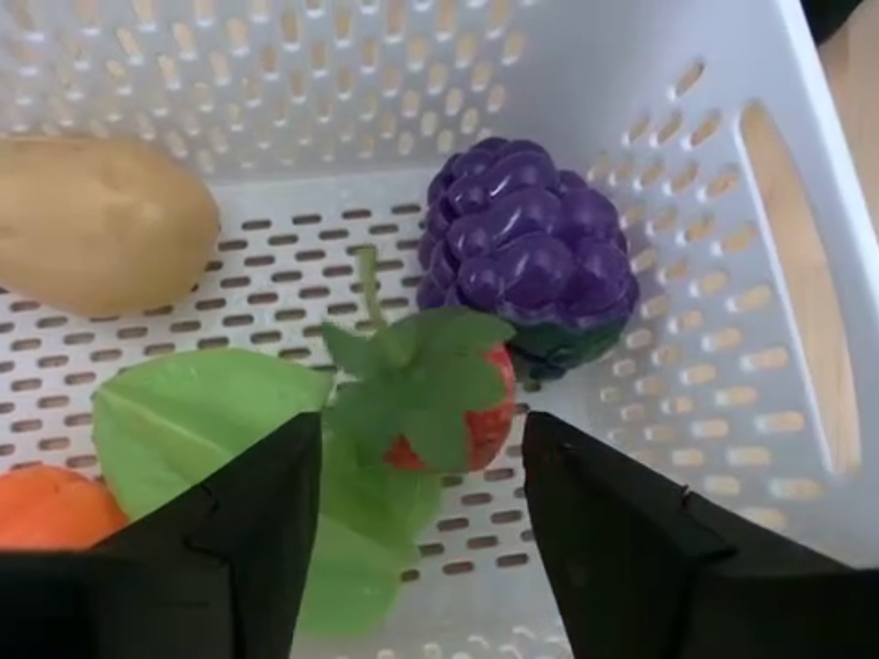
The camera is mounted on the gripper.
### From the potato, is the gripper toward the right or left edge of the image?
Right

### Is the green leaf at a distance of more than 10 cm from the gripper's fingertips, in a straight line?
No

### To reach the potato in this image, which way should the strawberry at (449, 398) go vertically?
Up

